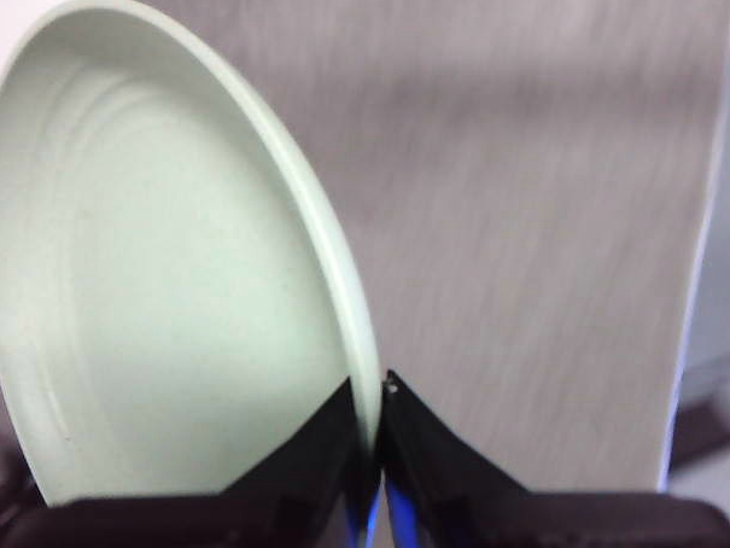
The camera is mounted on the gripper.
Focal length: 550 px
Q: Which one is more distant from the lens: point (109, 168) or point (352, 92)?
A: point (352, 92)
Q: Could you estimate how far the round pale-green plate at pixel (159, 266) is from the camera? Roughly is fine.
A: 7 inches
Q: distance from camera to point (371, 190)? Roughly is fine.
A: 20 inches
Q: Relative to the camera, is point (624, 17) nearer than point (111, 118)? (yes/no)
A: no
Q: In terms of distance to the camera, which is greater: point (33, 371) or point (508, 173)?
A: point (508, 173)
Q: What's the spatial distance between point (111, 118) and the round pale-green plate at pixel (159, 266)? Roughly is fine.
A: 2 inches
